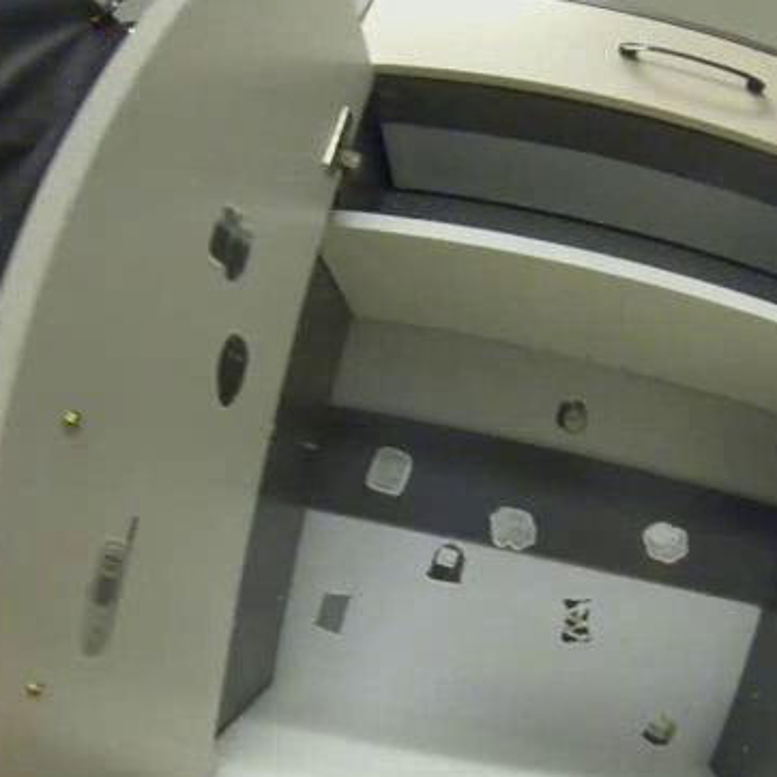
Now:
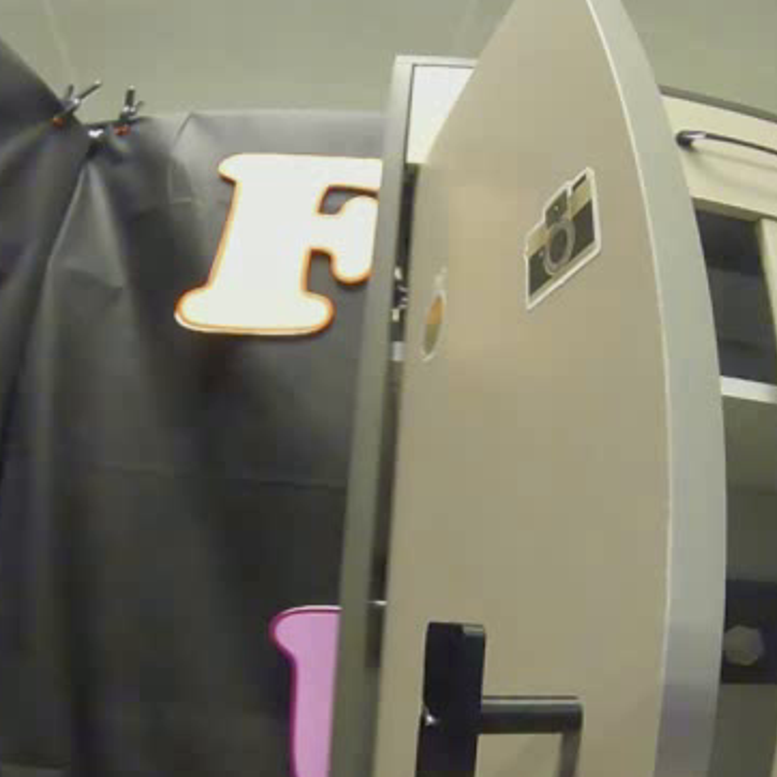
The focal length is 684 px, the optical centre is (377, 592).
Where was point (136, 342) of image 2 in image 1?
hidden
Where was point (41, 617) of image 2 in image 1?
hidden
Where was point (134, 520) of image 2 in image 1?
hidden
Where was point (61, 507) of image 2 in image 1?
hidden
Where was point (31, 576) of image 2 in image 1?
hidden
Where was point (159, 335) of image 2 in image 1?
hidden
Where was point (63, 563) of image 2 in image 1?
hidden
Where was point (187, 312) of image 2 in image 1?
hidden
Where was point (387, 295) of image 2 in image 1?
[308, 170]
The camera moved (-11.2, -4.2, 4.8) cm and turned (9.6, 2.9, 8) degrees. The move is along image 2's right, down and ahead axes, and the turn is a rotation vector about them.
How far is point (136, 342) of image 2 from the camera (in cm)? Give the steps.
Same point in image 1: hidden, so can't triangulate
Depth by eye ≈ 68.1 cm
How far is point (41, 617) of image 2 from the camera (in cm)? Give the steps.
Same point in image 1: hidden, so can't triangulate
Depth by eye ≈ 63.3 cm
